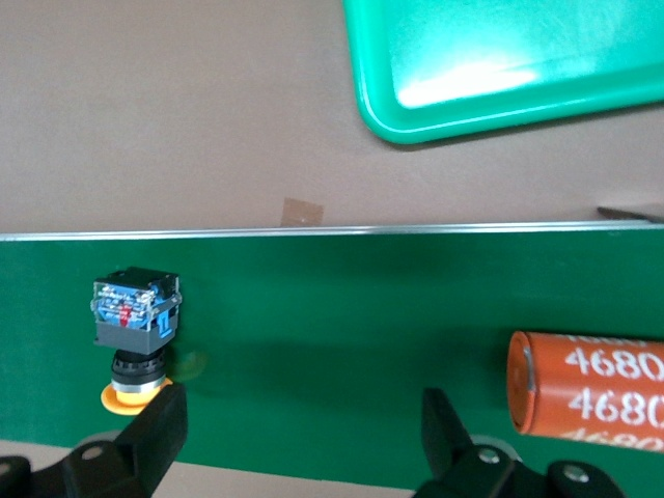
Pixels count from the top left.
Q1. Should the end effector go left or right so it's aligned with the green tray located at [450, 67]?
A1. Pretty sure it's right.

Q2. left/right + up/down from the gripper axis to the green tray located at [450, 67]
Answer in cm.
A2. Shift 8.2 cm right and 16.1 cm up.

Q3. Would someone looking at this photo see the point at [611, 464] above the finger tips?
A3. No.

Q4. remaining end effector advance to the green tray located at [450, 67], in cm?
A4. Still 9.8 cm.

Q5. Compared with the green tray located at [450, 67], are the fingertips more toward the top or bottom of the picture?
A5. The fingertips are nearer the bottom of the picture than the green tray located at [450, 67].

